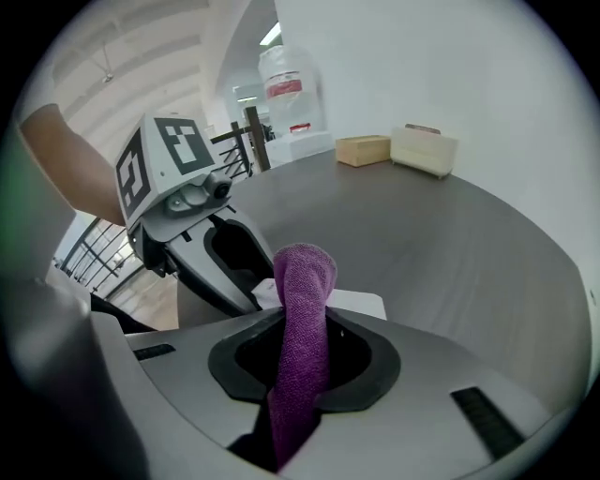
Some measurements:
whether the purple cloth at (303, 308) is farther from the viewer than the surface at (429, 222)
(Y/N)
N
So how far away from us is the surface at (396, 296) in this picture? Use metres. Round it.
The surface at (396, 296) has a depth from the camera of 0.14 m.
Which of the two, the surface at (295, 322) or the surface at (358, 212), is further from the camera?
As for the surface at (295, 322) and the surface at (358, 212), the farther away is the surface at (358, 212).
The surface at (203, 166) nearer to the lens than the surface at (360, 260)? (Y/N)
Y
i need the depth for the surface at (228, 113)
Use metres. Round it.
The surface at (228, 113) sits 2.66 m from the camera.
